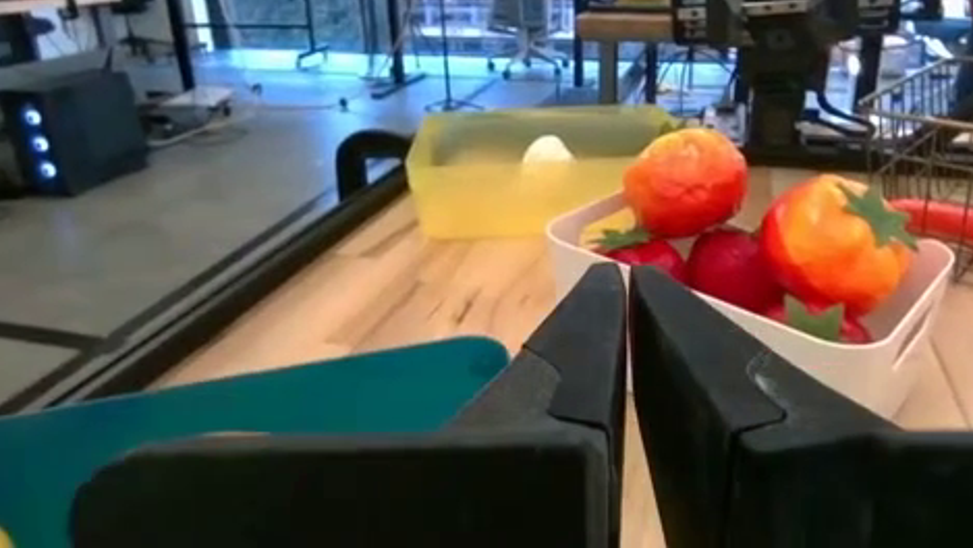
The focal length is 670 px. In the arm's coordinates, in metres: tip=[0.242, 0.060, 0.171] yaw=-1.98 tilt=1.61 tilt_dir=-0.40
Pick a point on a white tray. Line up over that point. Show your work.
White tray: at (872, 370)
Going straight down, the gripper lands: below the image
Gap right in the image ≈ 0.120 m
Gap up in the image ≈ 0.147 m
Image right, in the arm's axes = (cos(yaw), sin(yaw)) = (cos(-1.98), sin(-1.98)) = (-0.398, -0.917)
Image up, in the arm's axes = (-sin(yaw), cos(yaw)) = (0.917, -0.398)
Move = gap right × image right + gap up × image up = 0.120 × (-0.398, -0.917) + 0.147 × (0.917, -0.398) = (0.087, -0.169) m
New position = tip + move = (0.242, 0.060) + (0.087, -0.169) = (0.329, -0.109) m
Distance to move = √(0.087² + (-0.169)²) = 0.190 m
Lined up before the move (within 0.02 m)? 0.190 ≥ 0.02, so no
